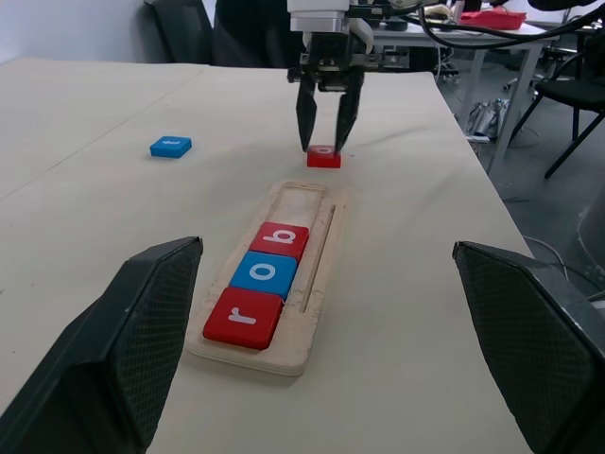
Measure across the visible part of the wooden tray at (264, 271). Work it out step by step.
Real span: about 6.1 cm
Endpoints: (227, 262), (324, 286)
Apparent span = sqrt((324 - 227)^2 + (286 - 262)^2) = 100 px
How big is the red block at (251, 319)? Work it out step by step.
Real span: about 3.3 cm
Endpoints: (212, 311), (276, 324)
Apparent span = sqrt((276 - 212)^2 + (324 - 311)^2) = 65 px
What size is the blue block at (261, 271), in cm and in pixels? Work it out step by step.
Real span: about 3.3 cm
Endpoints: (238, 265), (292, 279)
Apparent span = sqrt((292 - 238)^2 + (279 - 265)^2) = 56 px
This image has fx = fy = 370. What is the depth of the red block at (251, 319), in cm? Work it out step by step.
Depth = focal length * real span / apparent span = 370 * 3.3 / 65 = 18.8 cm
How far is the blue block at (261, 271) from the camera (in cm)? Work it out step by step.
Depth = focal length * real span / apparent span = 370 * 3.3 / 56 = 21.8 cm
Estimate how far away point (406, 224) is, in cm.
27.4
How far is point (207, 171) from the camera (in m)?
0.342
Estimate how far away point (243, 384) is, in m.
0.167
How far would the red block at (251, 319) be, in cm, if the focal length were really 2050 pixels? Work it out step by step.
Depth = focal length * real span / apparent span = 2050 * 3.3 / 65 = 104.1 cm
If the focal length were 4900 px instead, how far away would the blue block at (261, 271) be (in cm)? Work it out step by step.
Depth = focal length * real span / apparent span = 4900 * 3.3 / 56 = 288.8 cm
